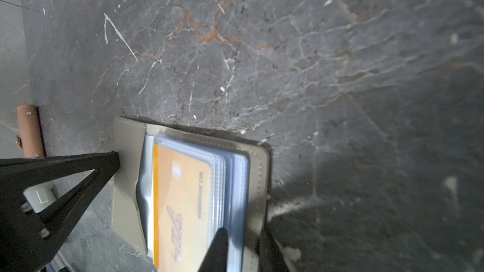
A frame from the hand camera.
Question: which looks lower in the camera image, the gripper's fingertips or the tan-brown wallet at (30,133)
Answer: The gripper's fingertips.

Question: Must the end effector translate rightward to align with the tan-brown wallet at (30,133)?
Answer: Nope.

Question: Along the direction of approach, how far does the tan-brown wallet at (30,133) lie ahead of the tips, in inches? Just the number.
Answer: 8.9

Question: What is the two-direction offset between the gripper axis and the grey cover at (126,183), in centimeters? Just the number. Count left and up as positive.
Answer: +10.8, -2.7

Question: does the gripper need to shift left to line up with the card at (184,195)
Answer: Yep.

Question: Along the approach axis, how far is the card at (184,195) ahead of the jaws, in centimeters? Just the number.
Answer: 1.7

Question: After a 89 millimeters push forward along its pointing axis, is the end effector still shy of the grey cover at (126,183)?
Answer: Nope.

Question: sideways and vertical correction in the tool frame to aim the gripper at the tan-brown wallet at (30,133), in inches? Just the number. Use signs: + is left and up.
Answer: +15.0, -2.4

